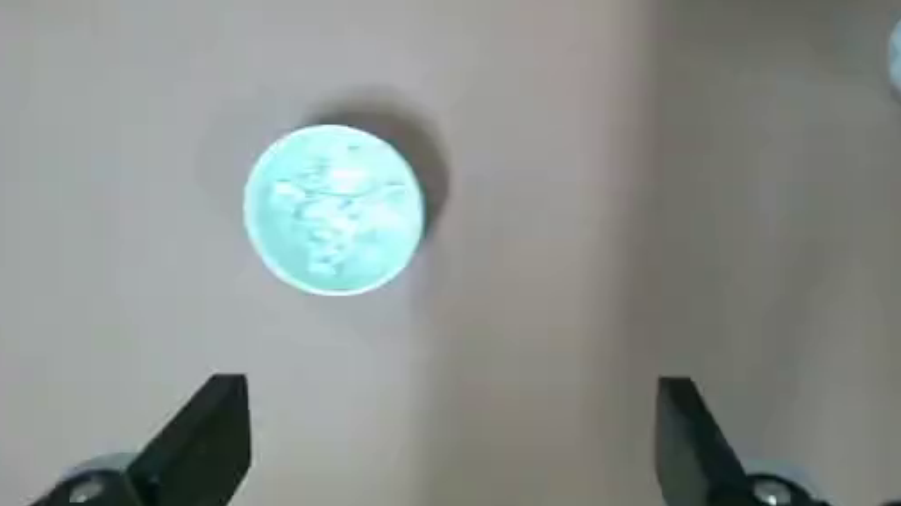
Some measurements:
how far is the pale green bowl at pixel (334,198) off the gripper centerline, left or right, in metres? left 0.128 metres
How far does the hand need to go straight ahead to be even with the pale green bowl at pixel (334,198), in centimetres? approximately 40.4 centimetres
